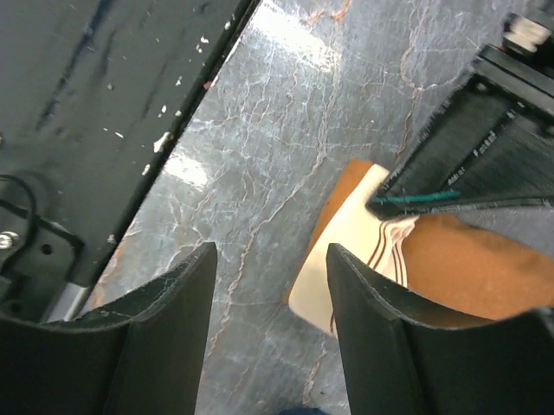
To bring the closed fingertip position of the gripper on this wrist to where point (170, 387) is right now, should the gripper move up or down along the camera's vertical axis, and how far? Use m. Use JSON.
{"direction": "down", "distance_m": 0.025}

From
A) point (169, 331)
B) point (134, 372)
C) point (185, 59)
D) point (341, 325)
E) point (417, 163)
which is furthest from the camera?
point (185, 59)

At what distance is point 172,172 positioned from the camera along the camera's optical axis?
0.19 metres

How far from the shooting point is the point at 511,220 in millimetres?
211

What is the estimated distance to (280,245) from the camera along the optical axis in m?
0.20

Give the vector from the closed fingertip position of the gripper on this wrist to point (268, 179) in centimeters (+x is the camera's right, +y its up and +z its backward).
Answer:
(-0.2, 3.7, -4.7)

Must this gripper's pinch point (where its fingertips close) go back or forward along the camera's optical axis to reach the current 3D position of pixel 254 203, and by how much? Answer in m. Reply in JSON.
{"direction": "forward", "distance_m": 0.049}

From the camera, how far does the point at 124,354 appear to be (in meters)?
0.06

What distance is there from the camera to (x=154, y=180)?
192 mm

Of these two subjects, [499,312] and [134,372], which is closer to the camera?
[134,372]

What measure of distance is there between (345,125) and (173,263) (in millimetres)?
129

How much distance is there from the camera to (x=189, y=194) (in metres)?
0.19

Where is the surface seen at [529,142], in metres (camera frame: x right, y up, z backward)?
(0.099, 0.026, -0.131)

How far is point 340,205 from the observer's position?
180mm

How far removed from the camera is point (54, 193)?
7.33 inches

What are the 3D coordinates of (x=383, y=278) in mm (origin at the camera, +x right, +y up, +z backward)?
(33, -22, -104)

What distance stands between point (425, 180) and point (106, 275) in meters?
0.18

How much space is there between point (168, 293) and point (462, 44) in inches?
7.98

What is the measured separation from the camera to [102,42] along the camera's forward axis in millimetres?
175

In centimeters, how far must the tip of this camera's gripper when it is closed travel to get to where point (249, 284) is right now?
6.5

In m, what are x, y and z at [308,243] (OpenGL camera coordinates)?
(0.020, -0.021, -0.204)

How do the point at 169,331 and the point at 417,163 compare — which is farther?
the point at 417,163

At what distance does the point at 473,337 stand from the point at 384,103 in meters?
0.17

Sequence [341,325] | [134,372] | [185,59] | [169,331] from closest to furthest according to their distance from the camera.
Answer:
[134,372] < [169,331] < [341,325] < [185,59]

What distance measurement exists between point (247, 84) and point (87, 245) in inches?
5.10

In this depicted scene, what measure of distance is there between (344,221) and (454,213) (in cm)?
8.1

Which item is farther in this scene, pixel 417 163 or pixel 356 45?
pixel 356 45
